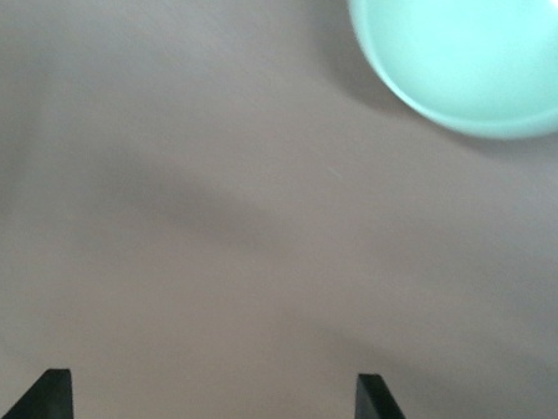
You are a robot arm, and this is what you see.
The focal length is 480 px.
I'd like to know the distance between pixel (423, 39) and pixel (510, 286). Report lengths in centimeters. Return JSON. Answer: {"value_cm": 15.2}
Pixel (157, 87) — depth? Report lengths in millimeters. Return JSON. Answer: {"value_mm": 312}
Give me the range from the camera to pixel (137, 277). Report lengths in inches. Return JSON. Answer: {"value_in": 13.2}
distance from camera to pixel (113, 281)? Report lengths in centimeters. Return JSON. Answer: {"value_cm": 33.9}
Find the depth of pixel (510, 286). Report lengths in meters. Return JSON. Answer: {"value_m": 0.294}
